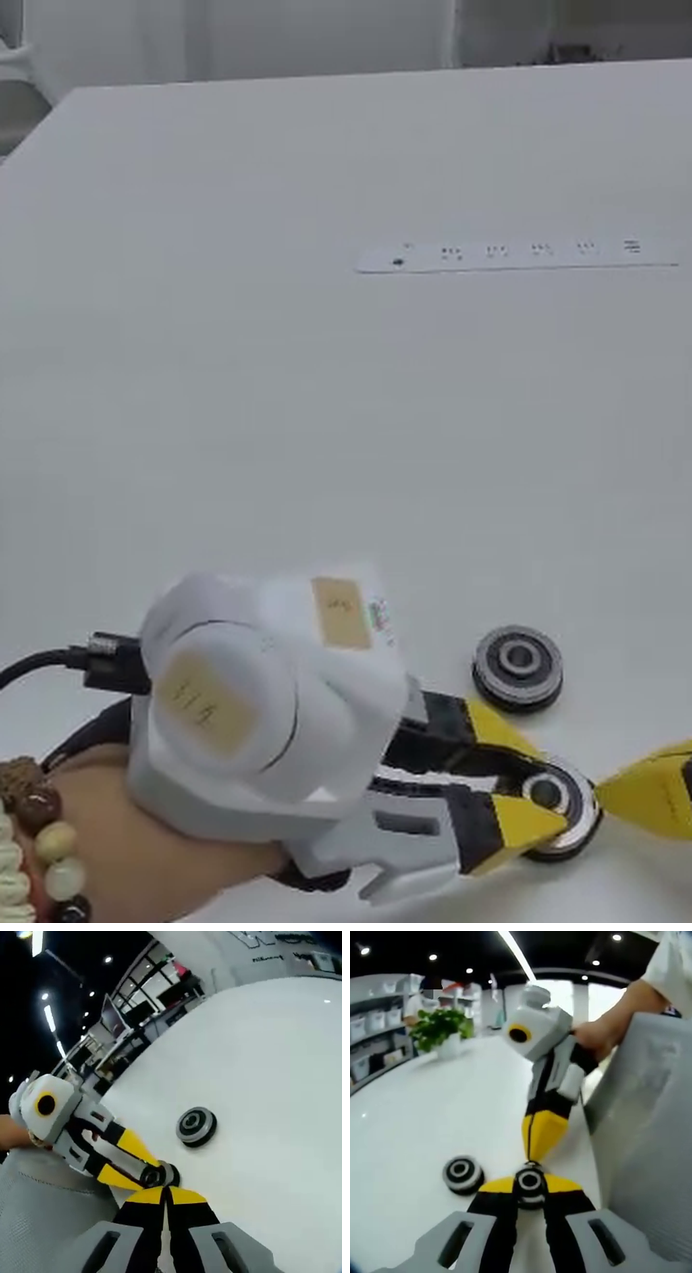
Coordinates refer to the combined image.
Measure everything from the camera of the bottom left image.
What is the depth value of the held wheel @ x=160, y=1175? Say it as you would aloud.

Thirteen centimetres

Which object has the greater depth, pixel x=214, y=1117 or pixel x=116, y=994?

Pixel x=116, y=994

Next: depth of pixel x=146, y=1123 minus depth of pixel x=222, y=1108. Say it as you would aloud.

Seven centimetres

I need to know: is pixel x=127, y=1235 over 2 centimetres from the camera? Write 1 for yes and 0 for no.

1

